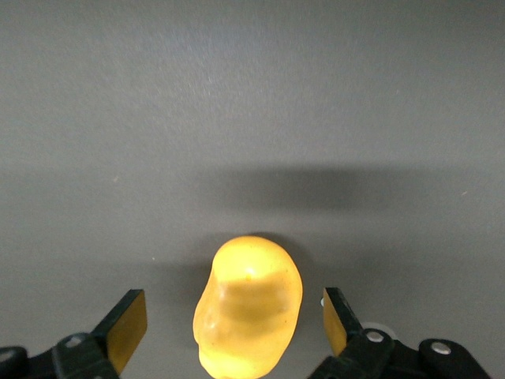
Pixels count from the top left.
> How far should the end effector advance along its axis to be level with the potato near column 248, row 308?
9 millimetres.
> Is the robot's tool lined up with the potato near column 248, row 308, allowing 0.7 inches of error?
Yes.
